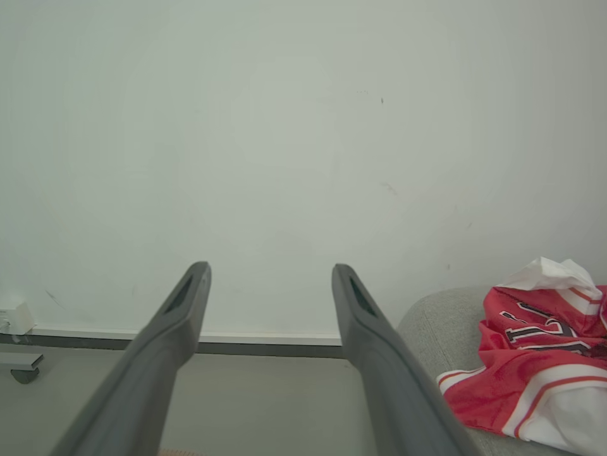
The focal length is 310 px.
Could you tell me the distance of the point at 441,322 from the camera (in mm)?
395

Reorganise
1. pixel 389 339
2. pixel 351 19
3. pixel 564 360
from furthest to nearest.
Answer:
pixel 351 19
pixel 564 360
pixel 389 339

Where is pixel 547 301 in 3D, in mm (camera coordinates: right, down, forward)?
(224, 68, 291)

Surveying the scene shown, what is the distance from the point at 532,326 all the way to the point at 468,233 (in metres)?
0.41

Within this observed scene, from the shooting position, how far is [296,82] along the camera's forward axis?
58.4 centimetres

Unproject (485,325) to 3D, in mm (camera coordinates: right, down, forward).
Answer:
(187, 102, 325)

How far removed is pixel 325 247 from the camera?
26.92 inches

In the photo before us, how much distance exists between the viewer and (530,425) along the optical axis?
23.7cm

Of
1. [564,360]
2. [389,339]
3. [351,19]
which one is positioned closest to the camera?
[389,339]

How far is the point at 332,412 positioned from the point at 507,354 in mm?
484

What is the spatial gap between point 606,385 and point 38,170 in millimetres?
986

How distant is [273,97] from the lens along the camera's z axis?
593mm

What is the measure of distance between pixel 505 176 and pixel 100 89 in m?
0.82

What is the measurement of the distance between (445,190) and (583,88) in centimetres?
27.1

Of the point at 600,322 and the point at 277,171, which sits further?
the point at 277,171

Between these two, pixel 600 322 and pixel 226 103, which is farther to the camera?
pixel 226 103

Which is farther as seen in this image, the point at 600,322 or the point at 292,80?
the point at 292,80

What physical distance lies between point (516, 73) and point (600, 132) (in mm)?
191

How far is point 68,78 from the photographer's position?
0.60 metres

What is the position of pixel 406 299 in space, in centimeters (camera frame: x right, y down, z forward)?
(23.2, 16.3, 71.1)

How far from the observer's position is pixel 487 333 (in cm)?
29.4

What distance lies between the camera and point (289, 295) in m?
0.73

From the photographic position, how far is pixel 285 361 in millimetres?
772
